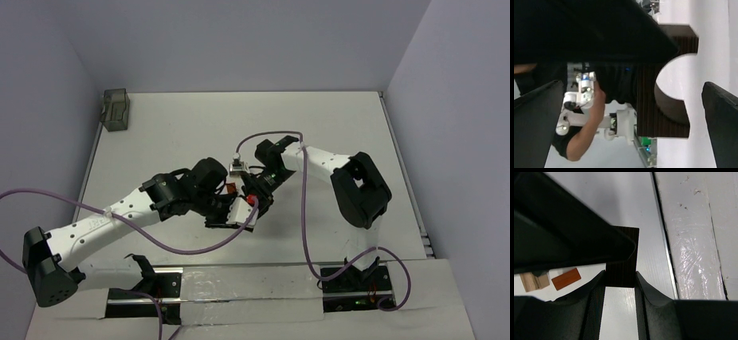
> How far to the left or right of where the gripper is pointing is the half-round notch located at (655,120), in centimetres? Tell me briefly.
Probably 1.3cm to the right.
